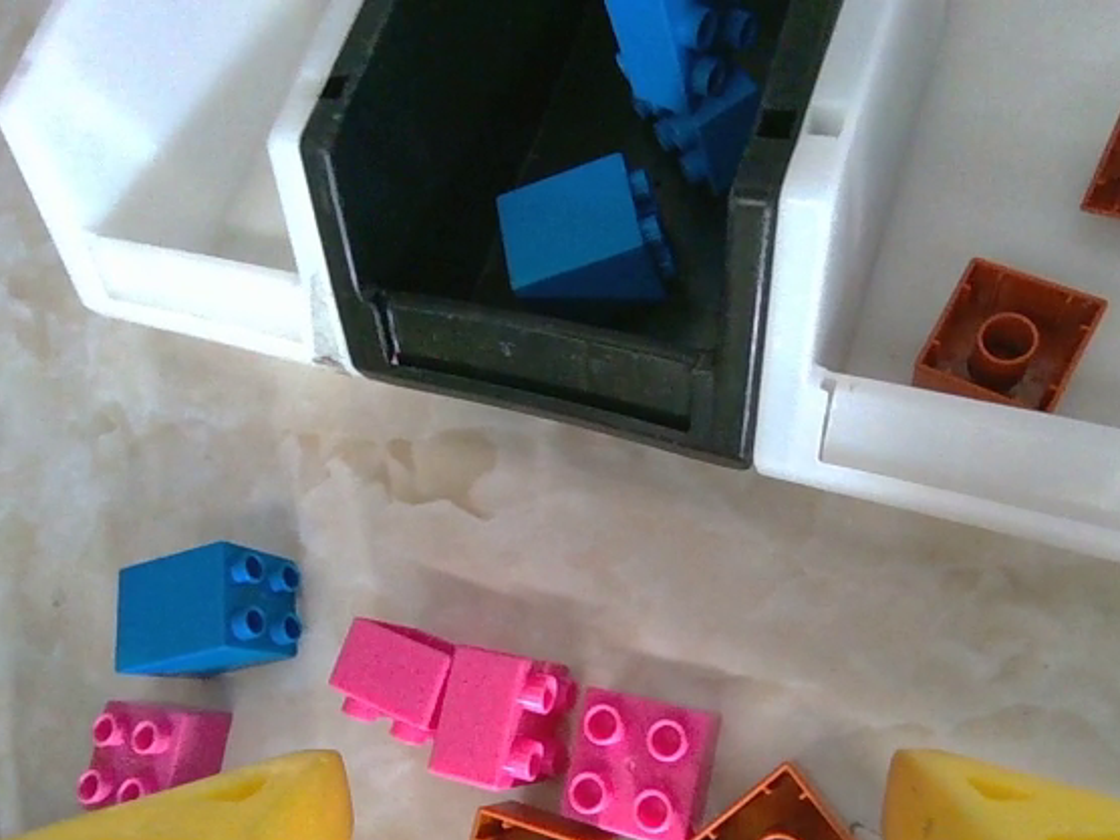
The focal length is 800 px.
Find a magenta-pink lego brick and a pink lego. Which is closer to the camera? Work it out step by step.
Magenta-pink lego brick: at (150, 746), depth ≈ 22.7 cm
Pink lego: at (391, 669), depth ≈ 20.1 cm
Compare the depths: 20.1 < 22.7
Closer to the camera: pink lego
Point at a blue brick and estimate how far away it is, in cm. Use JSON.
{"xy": [206, 609], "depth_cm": 22.3}
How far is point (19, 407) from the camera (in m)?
0.316
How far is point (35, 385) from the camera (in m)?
0.316
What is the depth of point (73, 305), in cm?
32.3
